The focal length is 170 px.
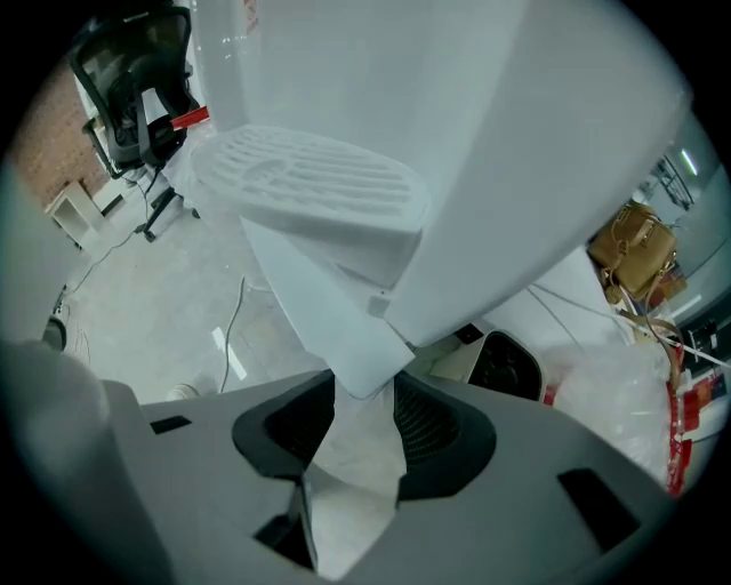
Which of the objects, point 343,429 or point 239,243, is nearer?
point 343,429

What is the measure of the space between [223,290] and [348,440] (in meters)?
0.596

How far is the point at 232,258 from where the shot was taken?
0.557 m

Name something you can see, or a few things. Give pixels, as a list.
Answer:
- flat white cabinet door (319,307)
- tall white plastic water dispenser (525,137)

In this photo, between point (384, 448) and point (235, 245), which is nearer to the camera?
point (384, 448)

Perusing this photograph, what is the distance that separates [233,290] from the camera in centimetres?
49.5

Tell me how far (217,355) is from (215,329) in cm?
8.5

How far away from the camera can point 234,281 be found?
0.512m

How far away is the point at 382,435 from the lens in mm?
347

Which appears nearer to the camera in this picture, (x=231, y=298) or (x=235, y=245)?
(x=231, y=298)

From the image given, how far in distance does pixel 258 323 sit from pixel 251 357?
0.097m

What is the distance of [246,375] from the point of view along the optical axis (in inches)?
15.03

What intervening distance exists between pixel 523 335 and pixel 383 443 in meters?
0.418

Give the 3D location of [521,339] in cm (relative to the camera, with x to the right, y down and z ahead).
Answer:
(35.0, 11.5, 30.0)

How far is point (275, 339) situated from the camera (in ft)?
1.436

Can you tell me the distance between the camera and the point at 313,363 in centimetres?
41.7

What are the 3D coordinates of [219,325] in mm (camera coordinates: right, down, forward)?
(-454, 112, 435)

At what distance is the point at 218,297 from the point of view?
0.478 meters
